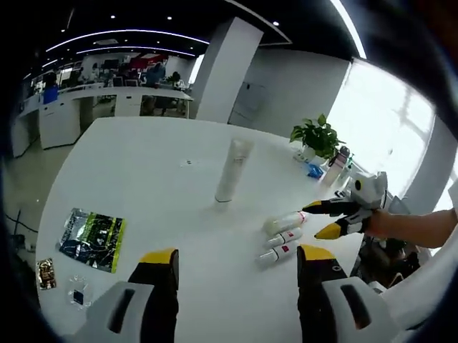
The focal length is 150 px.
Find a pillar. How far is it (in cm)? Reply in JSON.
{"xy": [220, 71], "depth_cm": 212.1}
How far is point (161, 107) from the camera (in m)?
2.656
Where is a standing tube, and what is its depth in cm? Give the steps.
Position in the image: (232, 170)
Opposite edges: (223, 168), (241, 173)
Apparent size = √((241 - 223)² + (173 - 168)²) = 19 px
Physical size ≈ 3.8 cm
Distance from the camera = focal length · physical size / apparent size = 150 · 3.8 / 19 = 30.0 cm
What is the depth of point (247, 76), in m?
3.171
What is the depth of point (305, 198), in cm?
56.9
